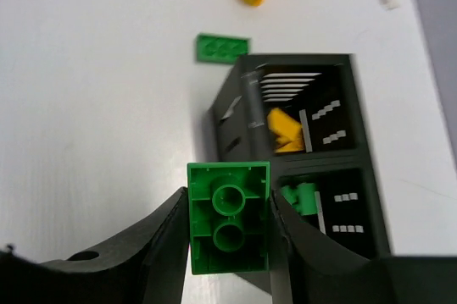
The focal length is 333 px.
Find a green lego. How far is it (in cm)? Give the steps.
Pixel: (228, 218)
Edge pixels: (228, 162), (232, 272)
Size in pixels = √((232 - 228)² + (272 - 162)²) = 110 px
Physical size ≈ 4.7 cm
Depth = focal length · physical size / size in pixels = 333 · 4.7 / 110 = 14.2 cm
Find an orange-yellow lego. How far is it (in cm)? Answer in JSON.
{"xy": [282, 131], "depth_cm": 31.5}
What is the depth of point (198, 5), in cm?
40.8
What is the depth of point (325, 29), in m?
0.45
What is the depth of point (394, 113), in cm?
45.9
